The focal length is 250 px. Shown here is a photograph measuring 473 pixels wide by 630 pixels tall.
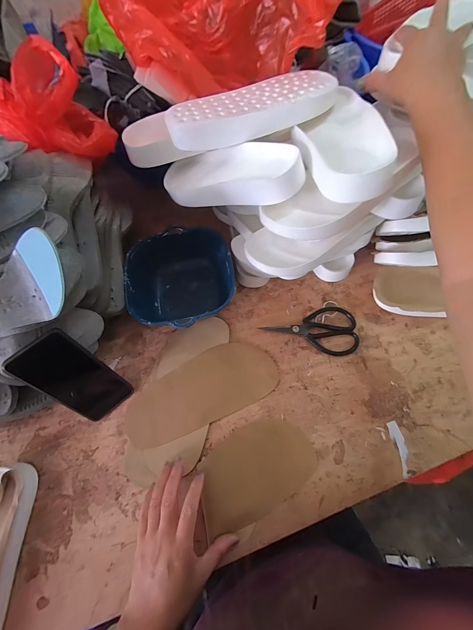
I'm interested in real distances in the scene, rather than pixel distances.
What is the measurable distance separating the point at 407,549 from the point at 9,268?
1326 millimetres

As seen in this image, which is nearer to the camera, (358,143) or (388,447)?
(358,143)

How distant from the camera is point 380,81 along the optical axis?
13.29 inches

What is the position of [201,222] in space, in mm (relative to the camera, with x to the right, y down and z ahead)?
(-83, -218, 583)

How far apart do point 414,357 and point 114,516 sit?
53.2 cm

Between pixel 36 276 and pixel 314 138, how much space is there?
378mm

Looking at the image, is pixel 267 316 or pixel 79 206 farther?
pixel 267 316

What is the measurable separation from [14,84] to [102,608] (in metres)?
0.72

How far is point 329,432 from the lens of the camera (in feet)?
1.26

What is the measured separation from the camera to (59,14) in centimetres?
82.9

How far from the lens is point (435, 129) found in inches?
10.54

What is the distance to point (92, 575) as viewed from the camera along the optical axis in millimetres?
331

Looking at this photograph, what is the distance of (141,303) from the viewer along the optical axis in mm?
470

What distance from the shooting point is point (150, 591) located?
274mm

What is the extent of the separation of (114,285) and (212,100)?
32.0 centimetres

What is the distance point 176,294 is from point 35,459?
0.35 meters

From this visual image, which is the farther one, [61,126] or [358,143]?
[61,126]

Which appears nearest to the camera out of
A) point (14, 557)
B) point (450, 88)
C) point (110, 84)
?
point (450, 88)

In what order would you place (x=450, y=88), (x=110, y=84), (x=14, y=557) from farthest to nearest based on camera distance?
(x=110, y=84)
(x=14, y=557)
(x=450, y=88)

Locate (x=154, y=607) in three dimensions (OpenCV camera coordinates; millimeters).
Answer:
(-89, 316, 267)

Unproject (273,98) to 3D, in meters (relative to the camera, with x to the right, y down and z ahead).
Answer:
(0.048, -0.287, 0.327)

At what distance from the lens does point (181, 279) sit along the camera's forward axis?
510 millimetres

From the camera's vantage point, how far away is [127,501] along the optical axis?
0.36 meters
